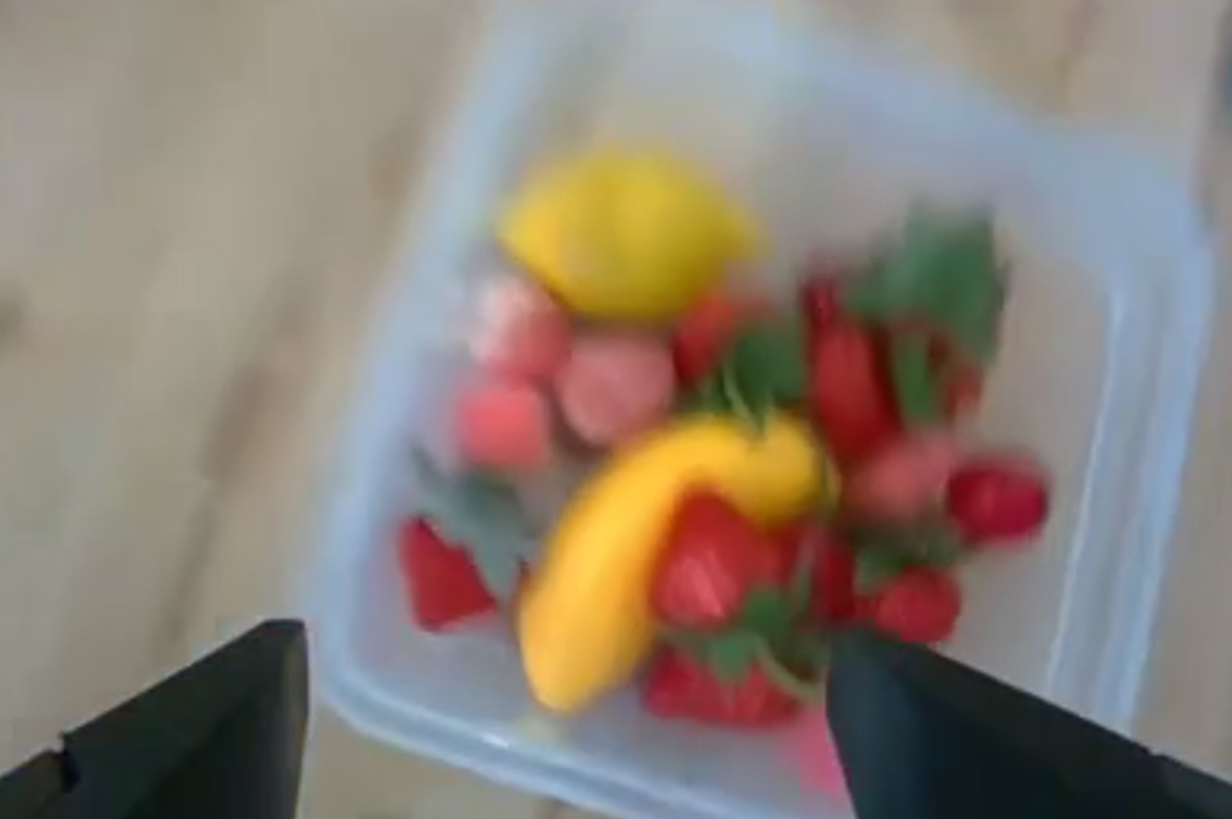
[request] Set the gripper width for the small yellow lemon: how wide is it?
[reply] 1.9 inches.
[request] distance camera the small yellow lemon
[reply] 9.7 inches.
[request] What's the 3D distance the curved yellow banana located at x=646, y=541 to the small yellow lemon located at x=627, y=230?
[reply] 3.0 inches.
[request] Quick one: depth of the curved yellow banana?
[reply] 9.1 inches.
